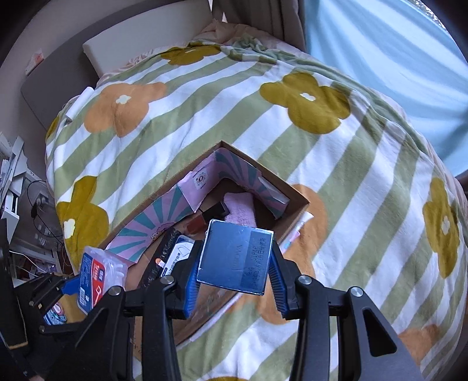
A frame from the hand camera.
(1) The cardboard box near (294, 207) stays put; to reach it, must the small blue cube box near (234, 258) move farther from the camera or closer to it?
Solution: farther
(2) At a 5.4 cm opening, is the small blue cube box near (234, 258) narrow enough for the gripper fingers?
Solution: Yes
